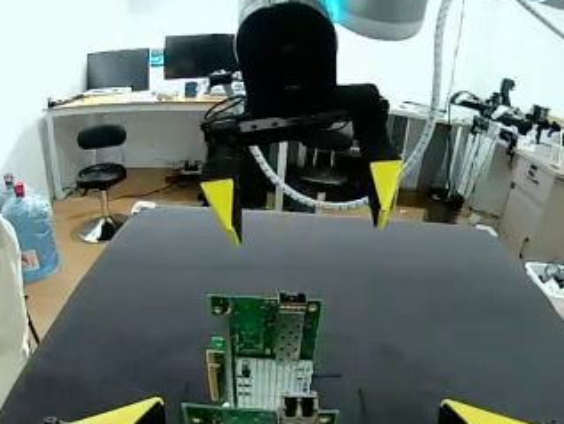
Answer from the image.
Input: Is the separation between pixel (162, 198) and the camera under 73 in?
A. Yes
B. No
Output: B
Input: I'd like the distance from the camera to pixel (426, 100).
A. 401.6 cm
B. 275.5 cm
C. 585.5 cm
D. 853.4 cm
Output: B
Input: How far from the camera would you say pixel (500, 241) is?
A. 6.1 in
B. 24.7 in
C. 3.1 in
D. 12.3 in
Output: B
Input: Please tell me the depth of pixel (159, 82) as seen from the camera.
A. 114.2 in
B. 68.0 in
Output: A
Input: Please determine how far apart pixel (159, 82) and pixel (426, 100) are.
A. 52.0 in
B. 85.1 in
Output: B
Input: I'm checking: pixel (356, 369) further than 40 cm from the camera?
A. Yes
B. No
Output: B
